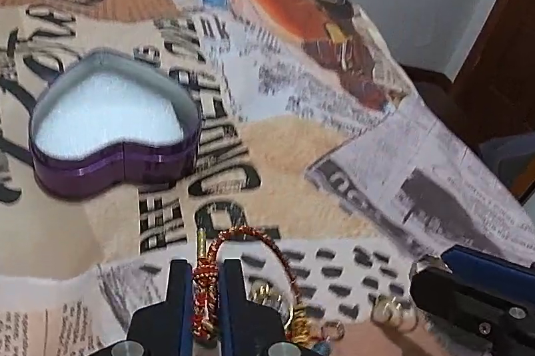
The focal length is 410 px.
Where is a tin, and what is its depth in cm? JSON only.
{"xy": [111, 169], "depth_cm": 22.5}
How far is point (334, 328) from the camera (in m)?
0.17
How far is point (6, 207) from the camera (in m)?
0.21
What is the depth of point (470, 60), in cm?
181.8
